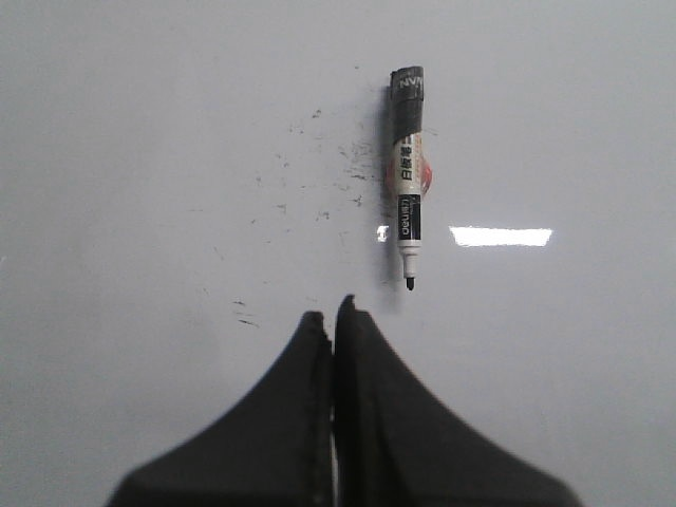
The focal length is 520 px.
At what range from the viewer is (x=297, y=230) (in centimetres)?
34.6

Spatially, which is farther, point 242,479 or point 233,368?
point 233,368

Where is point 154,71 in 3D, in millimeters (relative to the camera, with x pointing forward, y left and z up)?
(354, 125, 108)

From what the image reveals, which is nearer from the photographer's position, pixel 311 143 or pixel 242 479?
pixel 242 479

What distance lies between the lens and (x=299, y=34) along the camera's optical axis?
35.5cm

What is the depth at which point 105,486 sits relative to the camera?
13.29 inches

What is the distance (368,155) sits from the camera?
34.9cm

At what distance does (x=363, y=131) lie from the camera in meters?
0.35

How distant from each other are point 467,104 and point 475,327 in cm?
14.9

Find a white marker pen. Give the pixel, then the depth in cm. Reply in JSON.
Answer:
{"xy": [409, 174], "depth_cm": 32.1}

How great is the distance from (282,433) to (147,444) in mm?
317

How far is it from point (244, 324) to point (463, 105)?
0.21 m

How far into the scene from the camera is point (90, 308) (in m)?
0.35

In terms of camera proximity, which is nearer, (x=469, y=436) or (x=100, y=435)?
(x=469, y=436)

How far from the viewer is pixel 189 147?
35.1cm

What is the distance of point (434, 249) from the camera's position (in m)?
0.34

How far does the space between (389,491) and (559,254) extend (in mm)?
313

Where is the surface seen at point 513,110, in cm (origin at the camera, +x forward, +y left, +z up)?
(34.9, -11.7, 8.0)
